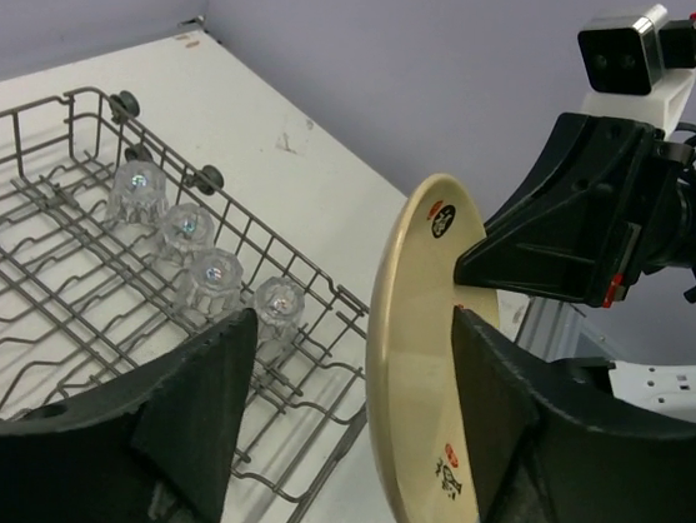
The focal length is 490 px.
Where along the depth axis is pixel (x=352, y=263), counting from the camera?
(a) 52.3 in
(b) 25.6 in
b
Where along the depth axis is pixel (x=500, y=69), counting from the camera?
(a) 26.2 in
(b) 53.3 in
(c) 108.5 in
a
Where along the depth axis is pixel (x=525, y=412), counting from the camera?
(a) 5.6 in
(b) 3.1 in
b
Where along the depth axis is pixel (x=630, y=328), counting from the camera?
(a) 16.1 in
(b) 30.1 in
b
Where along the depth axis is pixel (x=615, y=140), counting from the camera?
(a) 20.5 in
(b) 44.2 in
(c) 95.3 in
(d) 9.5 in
d
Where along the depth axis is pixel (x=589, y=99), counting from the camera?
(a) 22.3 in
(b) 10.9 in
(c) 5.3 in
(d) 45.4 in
b
